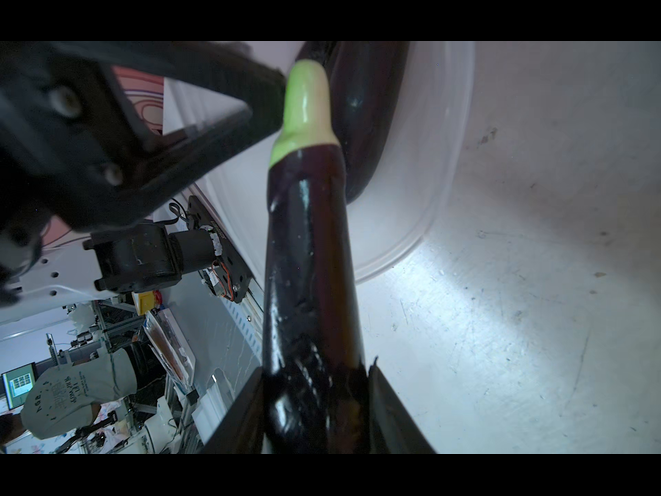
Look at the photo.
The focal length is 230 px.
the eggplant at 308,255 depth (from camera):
3.3 in
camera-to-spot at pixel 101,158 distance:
2.9 in
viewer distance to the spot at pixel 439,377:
7.5 in
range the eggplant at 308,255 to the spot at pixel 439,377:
7.0 in
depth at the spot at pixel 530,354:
5.9 in
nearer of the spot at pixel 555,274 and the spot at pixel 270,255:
the spot at pixel 270,255
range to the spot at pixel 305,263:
3.3 in
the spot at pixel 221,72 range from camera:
3.0 in
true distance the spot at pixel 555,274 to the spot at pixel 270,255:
6.4 in
